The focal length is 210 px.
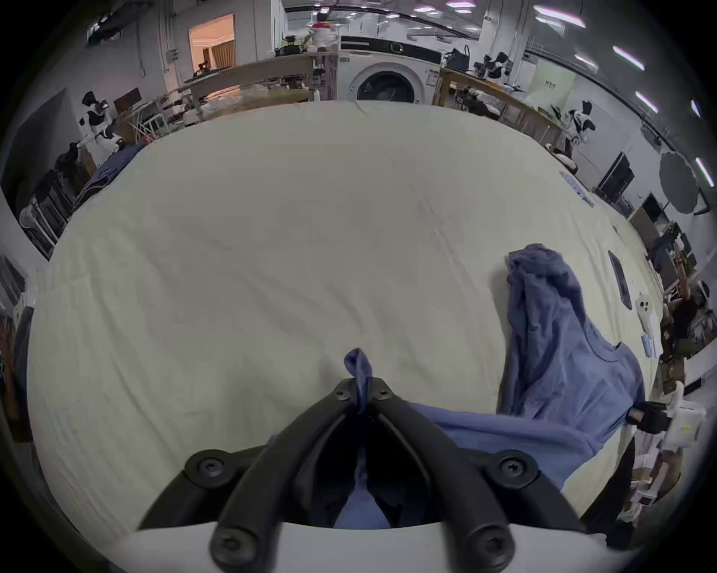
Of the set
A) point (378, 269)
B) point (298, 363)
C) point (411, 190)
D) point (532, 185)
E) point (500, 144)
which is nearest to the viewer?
point (298, 363)

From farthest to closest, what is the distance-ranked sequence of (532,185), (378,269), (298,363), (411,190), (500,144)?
(500,144) > (532,185) > (411,190) > (378,269) > (298,363)

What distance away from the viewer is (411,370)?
0.534 ft

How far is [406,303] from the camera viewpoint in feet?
0.624

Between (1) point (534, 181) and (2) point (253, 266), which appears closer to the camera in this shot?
(2) point (253, 266)

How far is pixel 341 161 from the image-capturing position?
0.962 feet

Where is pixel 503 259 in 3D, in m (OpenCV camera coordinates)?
(0.185, -0.036, 0.231)

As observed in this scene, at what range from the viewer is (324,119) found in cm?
39.9

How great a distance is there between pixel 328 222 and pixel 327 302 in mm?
94

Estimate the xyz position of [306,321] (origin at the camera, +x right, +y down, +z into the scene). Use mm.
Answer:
(-44, 28, 173)

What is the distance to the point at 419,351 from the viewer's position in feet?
0.561

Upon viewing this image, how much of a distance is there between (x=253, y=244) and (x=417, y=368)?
196 millimetres

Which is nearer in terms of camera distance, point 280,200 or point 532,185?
point 280,200

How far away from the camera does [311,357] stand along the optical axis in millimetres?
159

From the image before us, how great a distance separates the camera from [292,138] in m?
0.332

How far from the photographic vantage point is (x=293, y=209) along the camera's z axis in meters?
0.230

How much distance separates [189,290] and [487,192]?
442 mm

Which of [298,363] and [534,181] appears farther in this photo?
[534,181]

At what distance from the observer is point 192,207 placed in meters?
0.221

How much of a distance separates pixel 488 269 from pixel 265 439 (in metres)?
0.278

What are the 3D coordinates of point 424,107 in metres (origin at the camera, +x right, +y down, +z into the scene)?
(0.236, -0.654, 0.566)

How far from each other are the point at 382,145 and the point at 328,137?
0.106 m

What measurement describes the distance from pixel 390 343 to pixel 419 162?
12.15 inches
